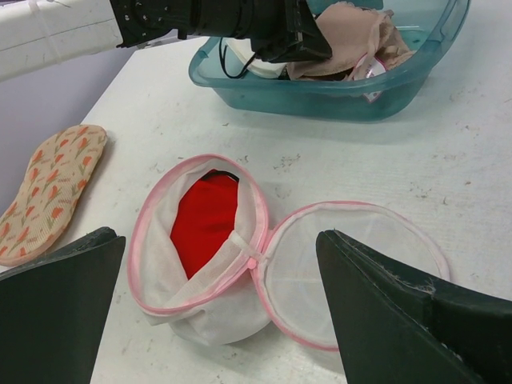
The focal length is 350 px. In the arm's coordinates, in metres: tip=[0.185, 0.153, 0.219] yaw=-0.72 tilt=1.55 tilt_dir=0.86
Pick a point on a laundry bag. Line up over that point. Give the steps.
Laundry bag: at (226, 278)
Going straight down, the gripper lands at: (323, 340)
Gap right in the image ~ -0.079 m
Gap up in the image ~ 0.064 m
Image right, in the arm's axes = (cos(yaw), sin(yaw)) = (cos(-0.72), sin(-0.72)) = (0.752, -0.659)
Image up, in the arm's axes = (-sin(yaw), cos(yaw)) = (0.659, 0.752)
Move = gap right * image right + gap up * image up = -0.079 * (0.752, -0.659) + 0.064 * (0.659, 0.752) = (-0.017, 0.100) m
Goal = tip + move = (0.185, 0.153) + (-0.017, 0.100) = (0.168, 0.253) m
Length of the move = sqrt((-0.017)**2 + 0.100**2) = 0.101 m
Already lined up (within 0.02 m)? 0.101 >= 0.02, so no
